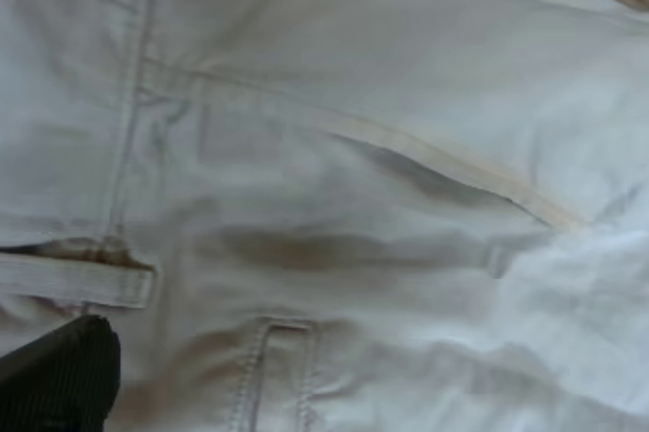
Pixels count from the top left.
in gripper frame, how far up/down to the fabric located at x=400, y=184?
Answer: 1.7 inches down.
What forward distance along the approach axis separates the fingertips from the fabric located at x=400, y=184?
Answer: 5.0 inches forward.
